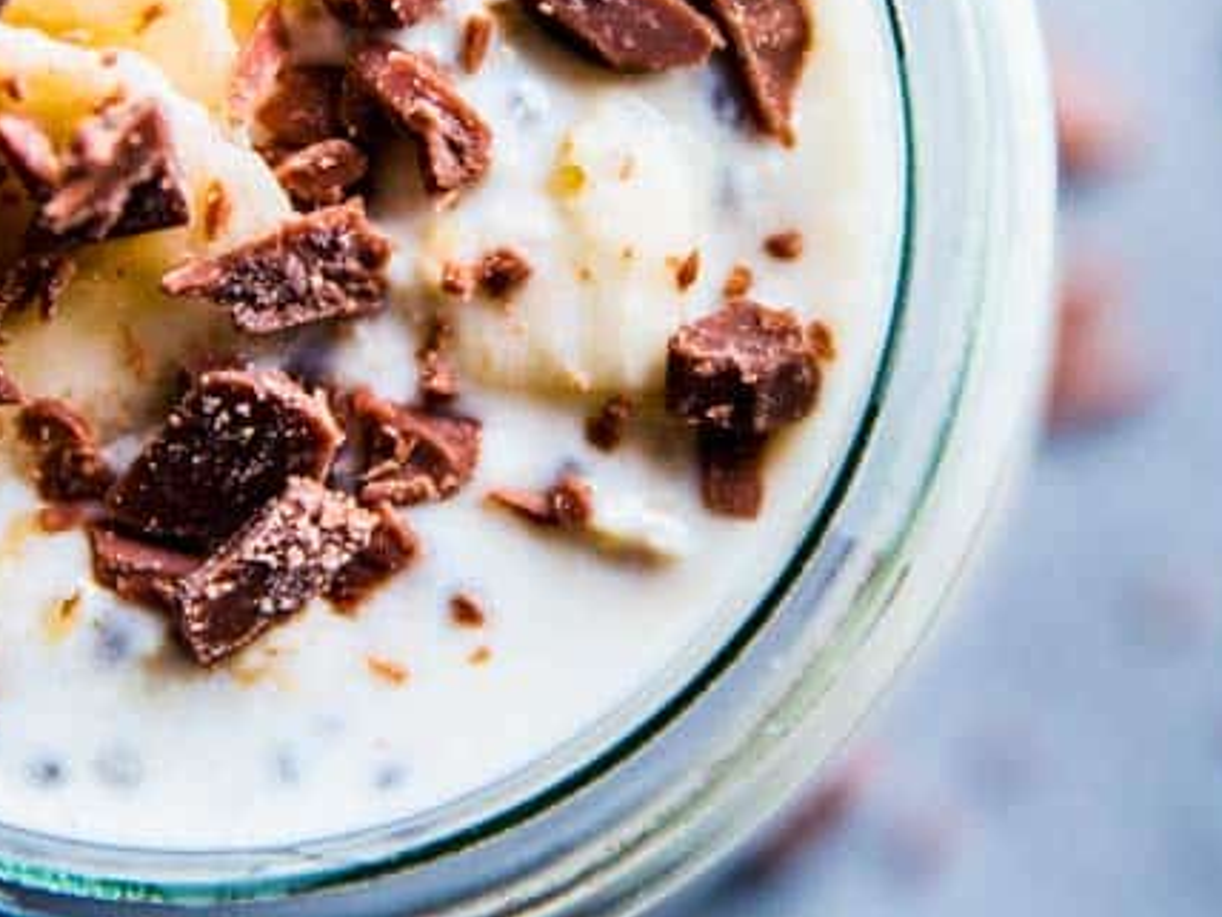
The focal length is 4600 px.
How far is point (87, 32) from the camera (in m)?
0.227
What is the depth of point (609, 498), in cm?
23.7
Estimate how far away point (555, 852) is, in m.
0.243
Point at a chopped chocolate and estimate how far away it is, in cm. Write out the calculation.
Pixel: (224, 455)
Opposite edges: (118, 524), (318, 395)
Size in pixels = sqrt((318 - 118)^2 + (524 - 395)^2) = 238 px
True size: about 1.2 cm
Distance from the camera = focal length * true size / size in pixels = 4600 * 1.2 / 238 = 23.2 cm
